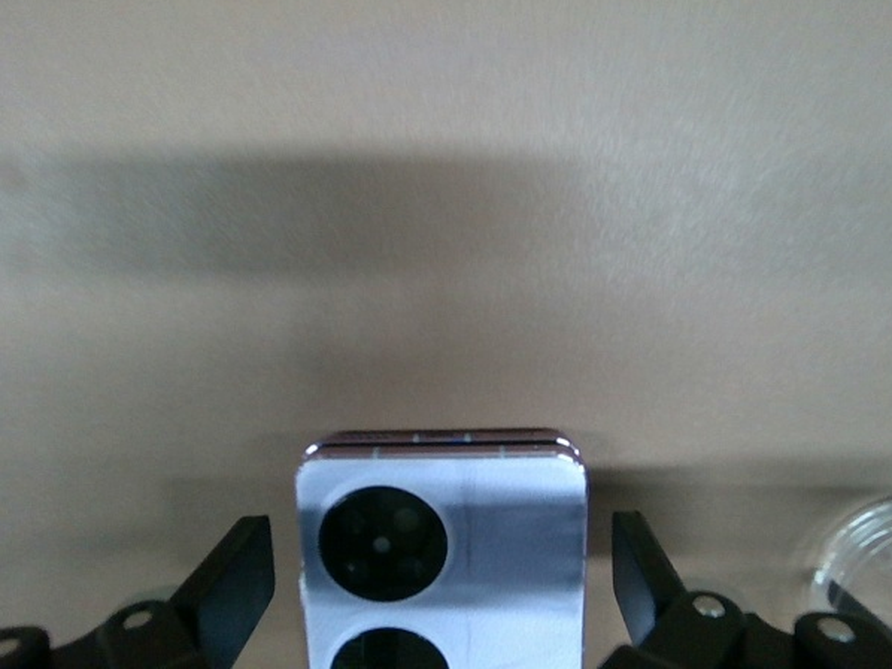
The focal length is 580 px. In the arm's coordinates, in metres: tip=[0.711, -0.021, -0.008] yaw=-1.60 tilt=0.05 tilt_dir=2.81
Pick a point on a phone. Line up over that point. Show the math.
Phone: at (445, 535)
Where the gripper would land: (443, 523)
Error right in the picture ≈ 0.002 m
Error up in the picture ≈ 0.006 m (measured parallel to the ground, though from here the point appears below the landing spot)
Picture right, in the arm's axes = (cos(yaw), sin(yaw)) = (cos(-1.60), sin(-1.60)) = (-0.029, -1.000)
Picture up, in the arm's axes = (-sin(yaw), cos(yaw)) = (1.000, -0.029)
Move = error right · picture right + error up · picture up = 0.002 · (-0.029, -1.000) + 0.006 · (1.000, -0.029) = (0.006, -0.002) m
Target = tip + move = (0.711, -0.021) + (0.006, -0.002) = (0.717, -0.023) m
Distance to move = √(0.006² + (-0.002)²) = 0.006 m
Already lined up (within 0.02 m)? 0.006 < 0.02, so yes
